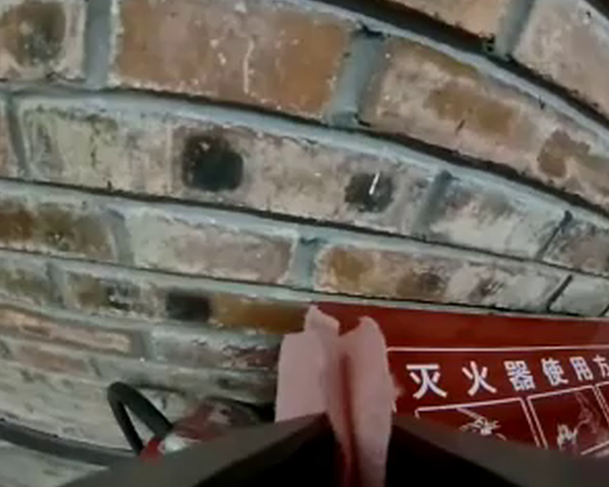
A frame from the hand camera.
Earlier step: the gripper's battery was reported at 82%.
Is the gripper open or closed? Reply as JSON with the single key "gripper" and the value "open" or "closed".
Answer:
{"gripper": "closed"}
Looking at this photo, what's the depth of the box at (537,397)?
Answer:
Approximately 16.2 centimetres.
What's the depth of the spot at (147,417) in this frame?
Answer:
Approximately 20.1 centimetres.
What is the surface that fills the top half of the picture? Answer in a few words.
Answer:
a brick wall
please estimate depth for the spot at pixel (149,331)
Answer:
Approximately 24.3 centimetres.
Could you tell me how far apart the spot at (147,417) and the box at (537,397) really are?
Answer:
Approximately 27.9 centimetres.
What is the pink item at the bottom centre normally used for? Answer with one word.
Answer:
wiping
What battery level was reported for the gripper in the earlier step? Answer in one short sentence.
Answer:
The gripper's battery was reported at 82%.
